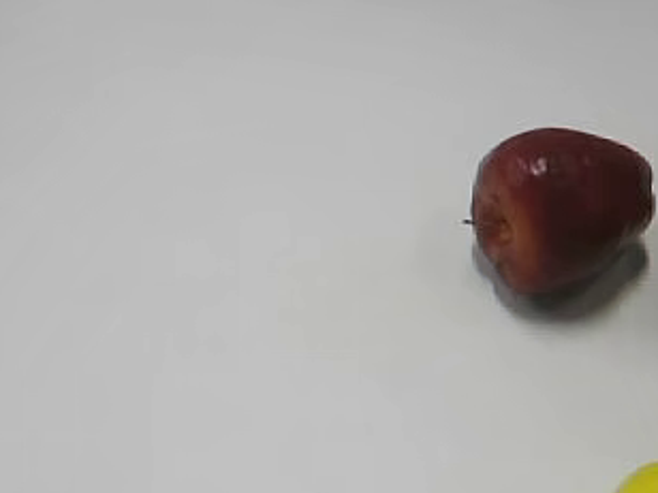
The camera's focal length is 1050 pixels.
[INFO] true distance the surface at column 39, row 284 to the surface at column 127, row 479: 12.1 cm.
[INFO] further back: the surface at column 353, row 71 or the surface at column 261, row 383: The surface at column 353, row 71.
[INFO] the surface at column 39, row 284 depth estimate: 49.3 cm.
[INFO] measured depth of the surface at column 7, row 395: 44.8 cm.
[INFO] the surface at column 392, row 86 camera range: 58.6 cm.
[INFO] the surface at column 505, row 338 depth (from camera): 45.0 cm.
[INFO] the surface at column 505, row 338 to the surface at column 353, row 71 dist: 21.1 cm.
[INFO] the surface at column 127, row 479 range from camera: 41.2 cm.
